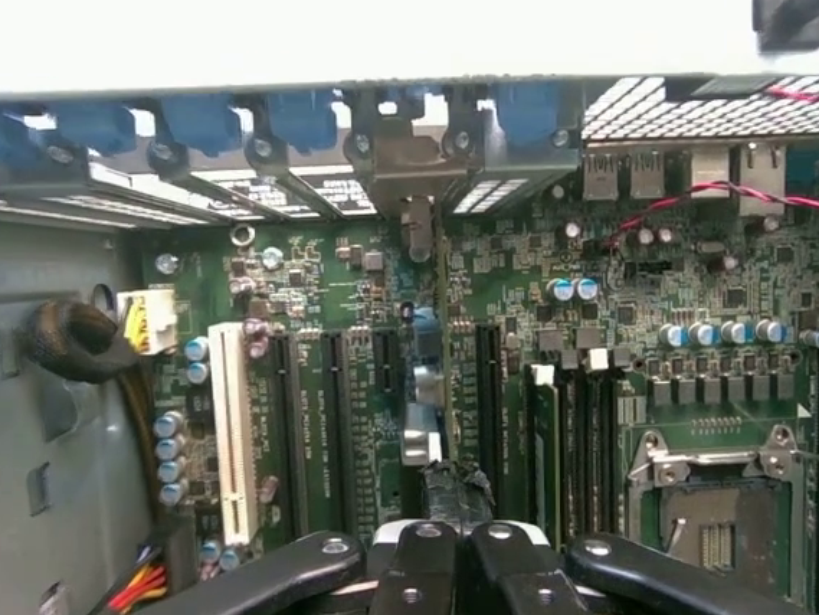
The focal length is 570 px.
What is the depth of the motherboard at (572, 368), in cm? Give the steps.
Physical span ≈ 26.5 cm
Opposite edges: (175, 350), (816, 380)
Span in pixels = √((816 − 175)² + (380 − 350)²) = 642 px
Distance = focal length × physical span / span in pixels = 570 × 26.5 / 642 = 23.5 cm
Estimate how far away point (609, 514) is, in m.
0.234
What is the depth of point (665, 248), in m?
0.228
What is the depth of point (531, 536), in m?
0.113
